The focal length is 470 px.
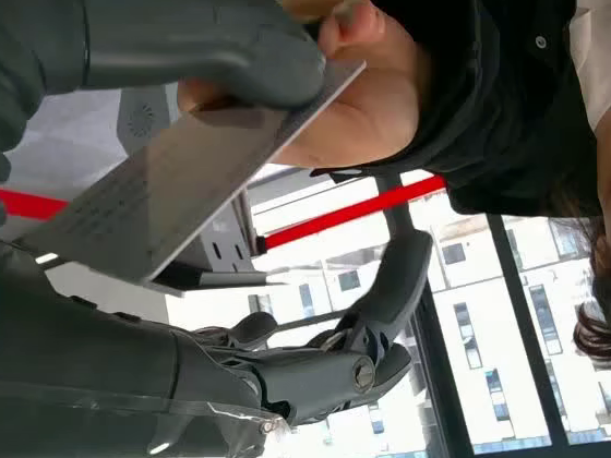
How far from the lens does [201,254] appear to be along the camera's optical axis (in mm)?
1250

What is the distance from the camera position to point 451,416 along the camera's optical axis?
11.389ft

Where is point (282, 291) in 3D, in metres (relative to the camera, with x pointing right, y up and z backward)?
(-0.222, -0.615, -4.596)

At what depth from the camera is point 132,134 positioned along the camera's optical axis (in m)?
1.416

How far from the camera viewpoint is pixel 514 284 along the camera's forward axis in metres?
3.533

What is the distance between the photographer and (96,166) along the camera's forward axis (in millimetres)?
3131

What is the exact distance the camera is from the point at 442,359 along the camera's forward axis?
3.589 m

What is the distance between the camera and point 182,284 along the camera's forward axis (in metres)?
1.149

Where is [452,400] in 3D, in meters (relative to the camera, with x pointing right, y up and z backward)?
(1.123, -1.313, -3.502)

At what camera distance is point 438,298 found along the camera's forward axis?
3.756 metres

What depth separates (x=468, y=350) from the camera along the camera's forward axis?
357.0cm
